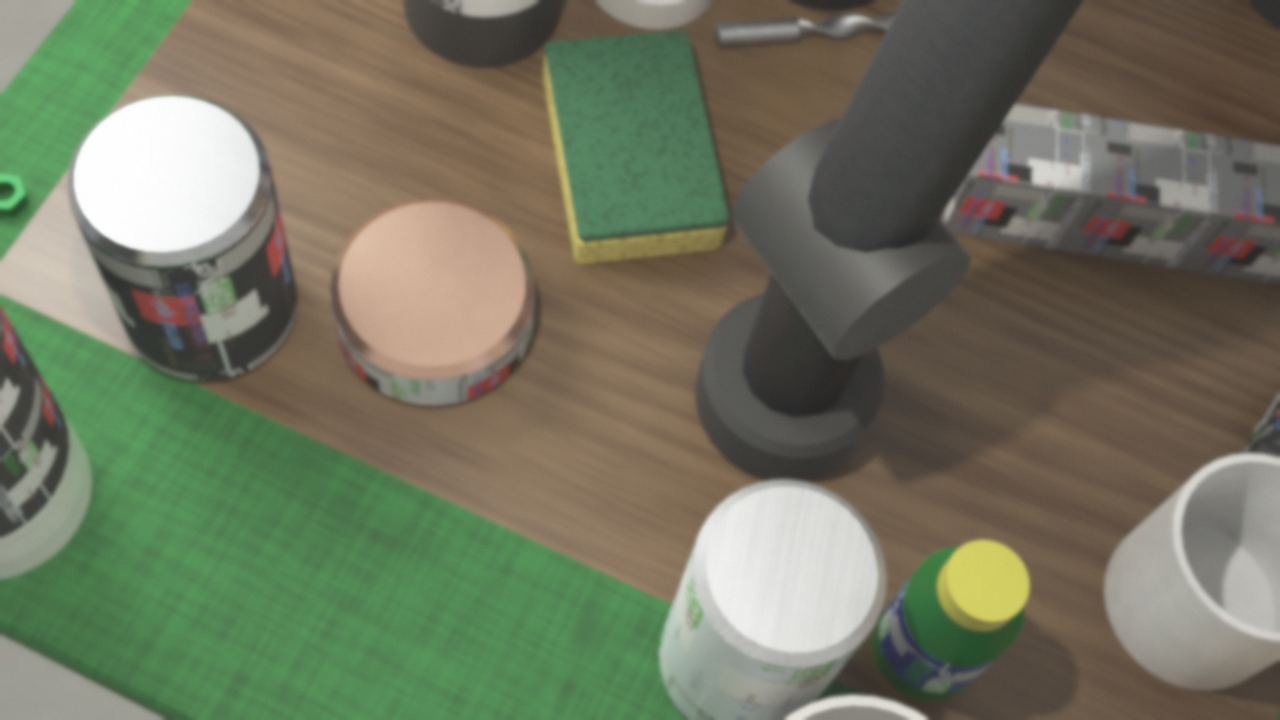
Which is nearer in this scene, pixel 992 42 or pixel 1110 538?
pixel 992 42

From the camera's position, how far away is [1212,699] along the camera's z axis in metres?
0.668

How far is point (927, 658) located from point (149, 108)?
1.178 feet

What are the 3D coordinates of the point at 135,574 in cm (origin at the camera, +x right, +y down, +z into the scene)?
(-20.1, 8.6, 65.0)

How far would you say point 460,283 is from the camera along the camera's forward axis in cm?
67.9

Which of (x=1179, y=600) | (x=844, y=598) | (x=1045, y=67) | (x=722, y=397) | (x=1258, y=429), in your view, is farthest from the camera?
(x=1045, y=67)

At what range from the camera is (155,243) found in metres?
0.590

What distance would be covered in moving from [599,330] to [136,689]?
0.241 meters

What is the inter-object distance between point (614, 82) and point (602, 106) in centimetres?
1.4

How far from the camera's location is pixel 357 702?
0.636m

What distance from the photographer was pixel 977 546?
589mm

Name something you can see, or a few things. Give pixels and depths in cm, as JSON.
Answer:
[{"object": "sponge", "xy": [633, 147], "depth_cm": 72.4}]

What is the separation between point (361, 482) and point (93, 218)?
0.156 metres

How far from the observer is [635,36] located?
75.0 cm

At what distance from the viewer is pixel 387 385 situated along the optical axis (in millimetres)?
677

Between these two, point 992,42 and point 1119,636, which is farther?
point 1119,636

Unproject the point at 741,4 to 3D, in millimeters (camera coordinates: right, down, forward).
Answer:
(50, -174, 797)

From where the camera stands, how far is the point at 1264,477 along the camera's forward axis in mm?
644
